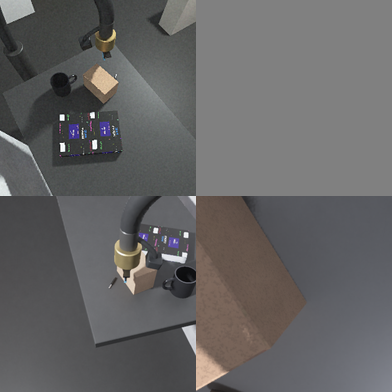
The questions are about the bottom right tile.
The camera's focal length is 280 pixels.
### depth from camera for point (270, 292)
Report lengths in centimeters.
About 12.7 centimeters

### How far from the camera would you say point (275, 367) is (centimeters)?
About 19.1 centimeters

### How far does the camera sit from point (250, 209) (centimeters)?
About 17.9 centimeters

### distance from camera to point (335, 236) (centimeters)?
About 17.1 centimeters

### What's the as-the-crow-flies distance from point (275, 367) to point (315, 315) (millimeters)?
About 46 millimeters

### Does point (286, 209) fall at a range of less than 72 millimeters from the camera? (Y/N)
N

